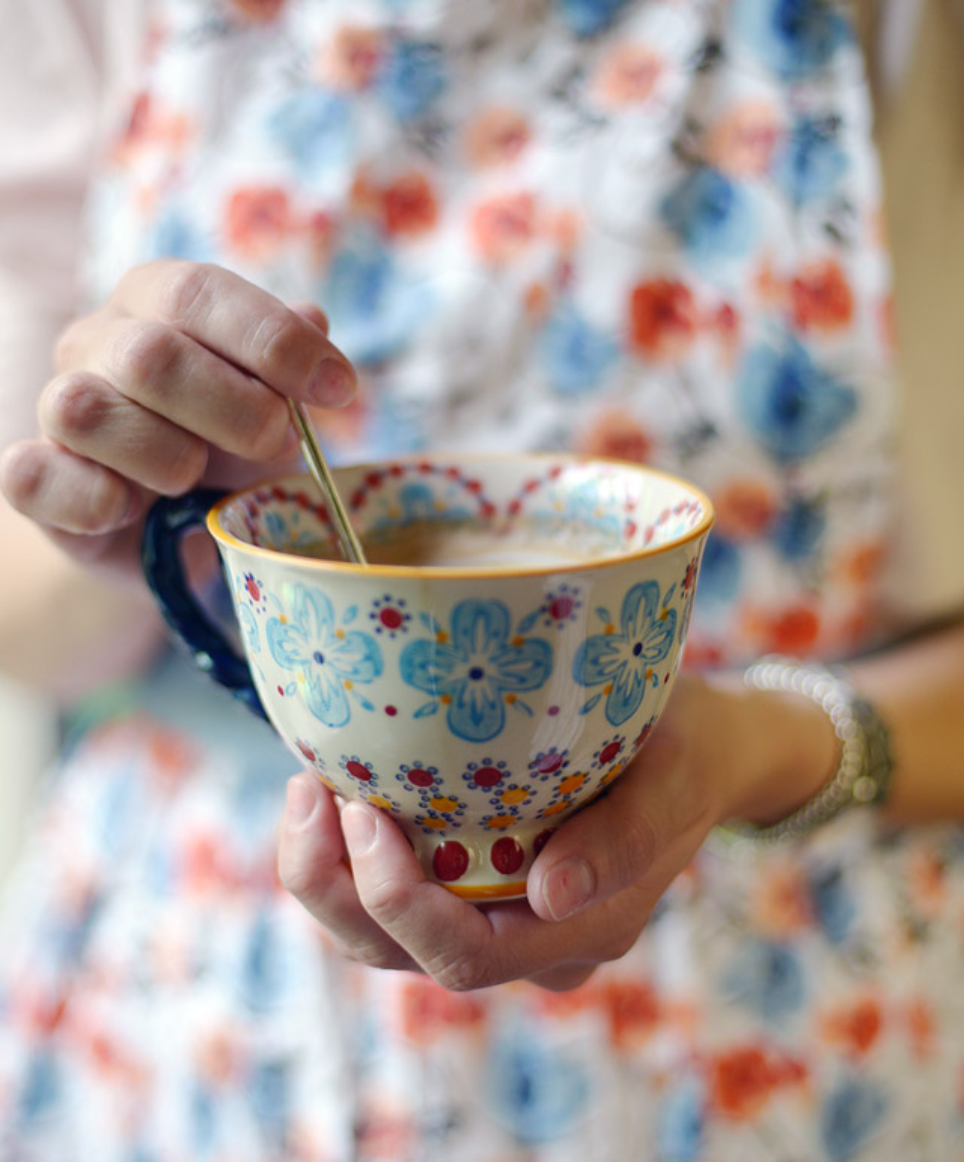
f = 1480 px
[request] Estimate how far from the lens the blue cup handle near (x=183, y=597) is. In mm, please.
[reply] Looks like 344 mm.
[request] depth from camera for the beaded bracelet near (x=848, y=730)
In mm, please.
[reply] About 457 mm from the camera.
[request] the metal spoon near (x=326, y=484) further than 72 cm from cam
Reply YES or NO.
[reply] NO
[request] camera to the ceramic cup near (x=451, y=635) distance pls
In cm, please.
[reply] Estimated at 28.4 cm.
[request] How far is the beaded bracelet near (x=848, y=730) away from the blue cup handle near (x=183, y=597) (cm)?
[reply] approx 21.8 cm
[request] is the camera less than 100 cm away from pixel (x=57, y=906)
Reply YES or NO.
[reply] YES
